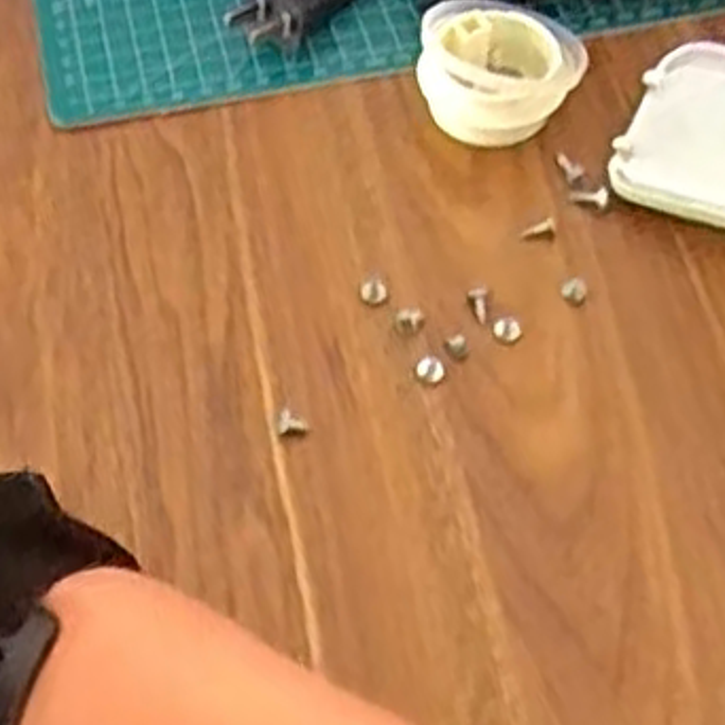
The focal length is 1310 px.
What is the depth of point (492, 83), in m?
0.419
